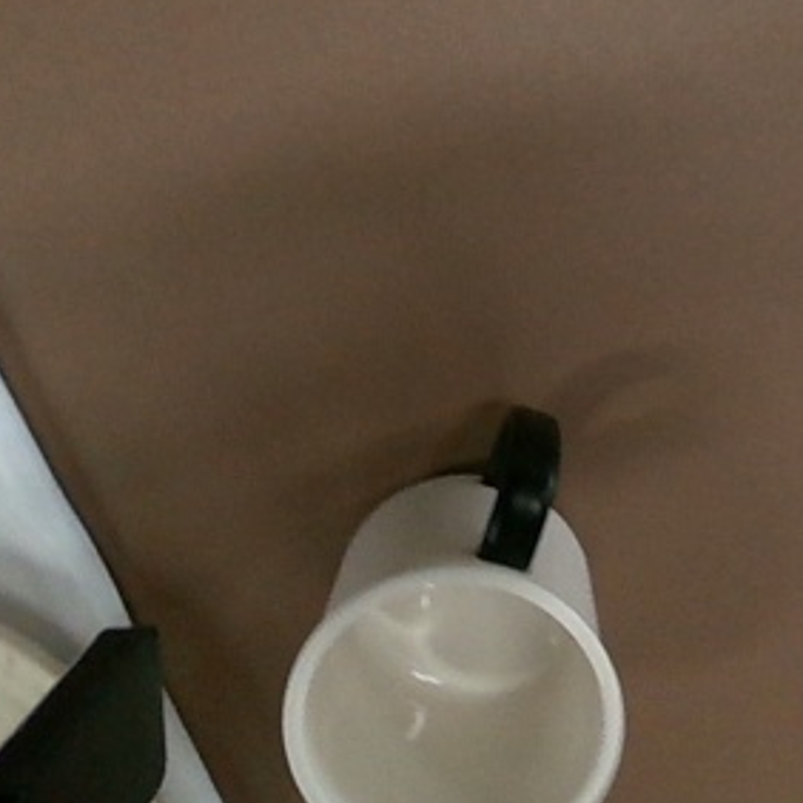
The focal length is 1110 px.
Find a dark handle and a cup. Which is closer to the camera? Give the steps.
Dark handle: pixel (525, 457), depth ≈ 34.3 cm
Cup: pixel (454, 693), depth ≈ 39.8 cm
Depths: 34.3 < 39.8
Answer: dark handle
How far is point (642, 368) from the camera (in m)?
0.384
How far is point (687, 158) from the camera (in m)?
0.373
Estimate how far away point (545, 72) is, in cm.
36.7
